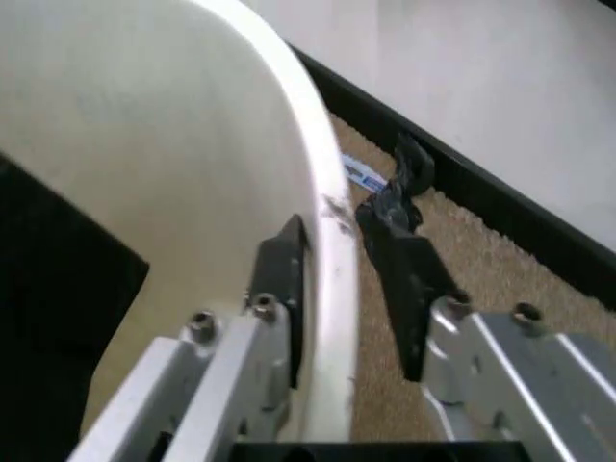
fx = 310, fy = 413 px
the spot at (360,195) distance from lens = 40.5cm
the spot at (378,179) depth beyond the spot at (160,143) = 23.2cm
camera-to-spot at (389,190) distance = 39.3cm
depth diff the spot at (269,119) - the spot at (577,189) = -17.2cm
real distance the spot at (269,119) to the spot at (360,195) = 28.4cm
